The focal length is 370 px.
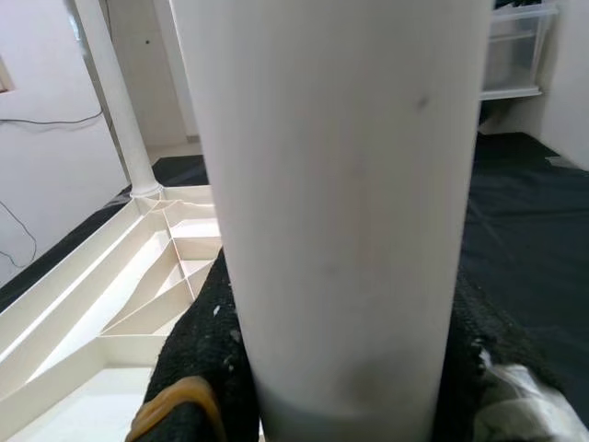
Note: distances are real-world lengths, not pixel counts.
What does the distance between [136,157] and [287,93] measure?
1.836 ft

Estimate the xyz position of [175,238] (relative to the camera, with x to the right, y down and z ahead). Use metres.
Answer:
(-0.150, 0.029, 0.475)

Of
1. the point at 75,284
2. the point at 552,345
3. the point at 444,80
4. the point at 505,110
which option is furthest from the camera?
the point at 505,110

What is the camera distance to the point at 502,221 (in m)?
0.477

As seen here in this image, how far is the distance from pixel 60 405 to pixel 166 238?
0.829 feet

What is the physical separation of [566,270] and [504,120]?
0.506m

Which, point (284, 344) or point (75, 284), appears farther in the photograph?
point (75, 284)

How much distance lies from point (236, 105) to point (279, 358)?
0.038 metres

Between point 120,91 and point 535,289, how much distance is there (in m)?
0.553

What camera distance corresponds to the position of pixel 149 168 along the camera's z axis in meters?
0.575

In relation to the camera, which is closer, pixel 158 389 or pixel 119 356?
pixel 158 389

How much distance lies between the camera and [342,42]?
0.044 meters

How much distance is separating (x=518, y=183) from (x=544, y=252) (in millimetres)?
200

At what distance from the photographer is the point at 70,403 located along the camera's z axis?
0.291m

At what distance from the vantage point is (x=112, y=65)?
496 mm

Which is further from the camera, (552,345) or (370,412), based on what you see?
(552,345)

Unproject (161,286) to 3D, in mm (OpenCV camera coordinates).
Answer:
(-149, 80, 421)

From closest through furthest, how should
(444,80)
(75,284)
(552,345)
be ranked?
(444,80) → (552,345) → (75,284)

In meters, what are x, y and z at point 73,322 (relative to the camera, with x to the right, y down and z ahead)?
(-0.222, 0.107, 0.374)

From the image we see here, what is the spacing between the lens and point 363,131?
0.048 meters

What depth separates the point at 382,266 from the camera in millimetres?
55

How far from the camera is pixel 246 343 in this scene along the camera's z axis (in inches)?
2.39

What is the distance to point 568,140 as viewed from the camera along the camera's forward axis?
0.619 m
